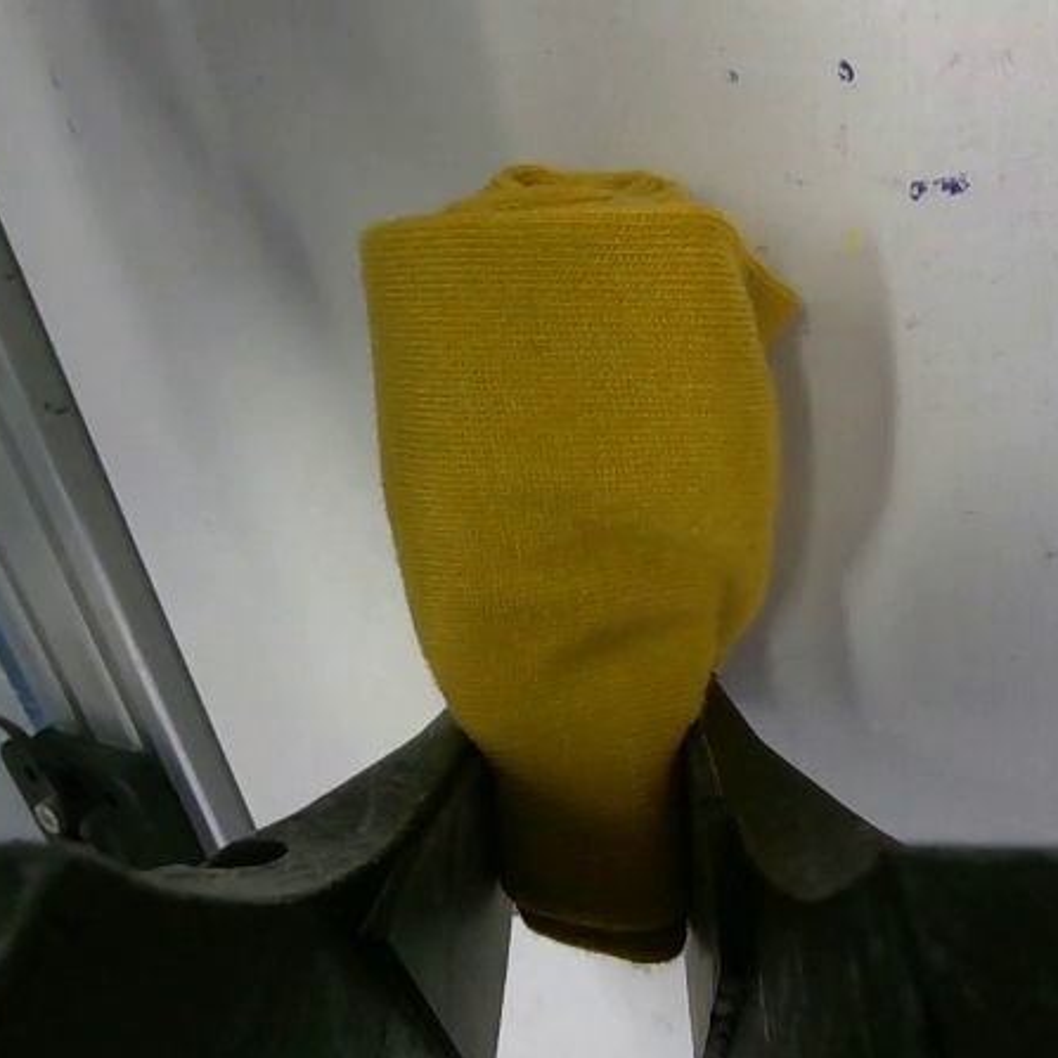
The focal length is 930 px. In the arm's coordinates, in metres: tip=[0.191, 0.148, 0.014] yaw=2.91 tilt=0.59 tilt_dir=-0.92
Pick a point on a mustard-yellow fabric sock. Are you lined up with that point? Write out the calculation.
Mustard-yellow fabric sock: pixel (573, 325)
Where the gripper would land: (621, 654)
Gap right in the picture ≈ 0.013 m (measured in the arm's xy plane; from this camera angle, the point appears left of the landing spot)
Gap up in the picture ≈ 0.065 m
Picture right, in the arm's axes = (cos(yaw), sin(yaw)) = (cos(2.91), sin(2.91)) = (-0.973, 0.230)
Picture up, in the arm's axes = (-sin(yaw), cos(yaw)) = (-0.230, -0.973)
Move = gap right × picture right + gap up × picture up = 0.013 × (-0.973, 0.230) + 0.065 × (-0.230, -0.973) = (-0.028, -0.060) m
Target = tip + move = (0.191, 0.148) + (-0.028, -0.060) = (0.163, 0.088) m
Distance to move = √((-0.028)² + (-0.060)²) = 0.066 m
Lined up (within 0.02 m)? 0.066 ≥ 0.02, so no
